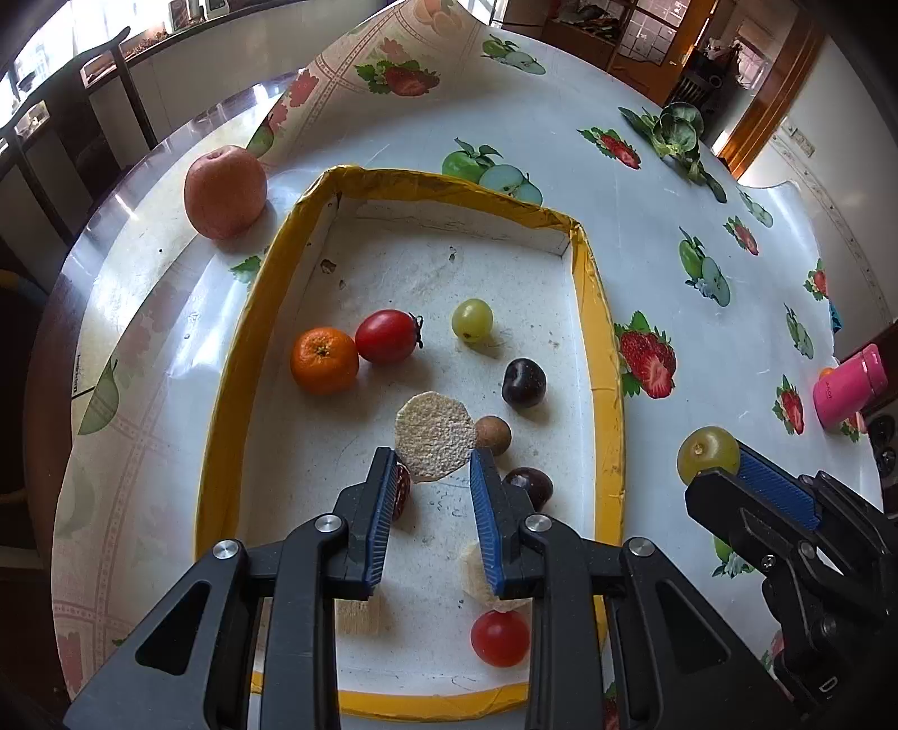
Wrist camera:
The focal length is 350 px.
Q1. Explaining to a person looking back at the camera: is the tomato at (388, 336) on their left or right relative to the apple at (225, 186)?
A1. left

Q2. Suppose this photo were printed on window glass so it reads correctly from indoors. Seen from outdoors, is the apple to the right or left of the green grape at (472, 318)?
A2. right

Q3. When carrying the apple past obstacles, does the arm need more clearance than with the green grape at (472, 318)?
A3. yes

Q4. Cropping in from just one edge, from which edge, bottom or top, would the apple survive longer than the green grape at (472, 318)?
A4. bottom

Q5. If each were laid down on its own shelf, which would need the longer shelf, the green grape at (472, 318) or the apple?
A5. the apple

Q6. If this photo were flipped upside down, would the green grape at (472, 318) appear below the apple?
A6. no

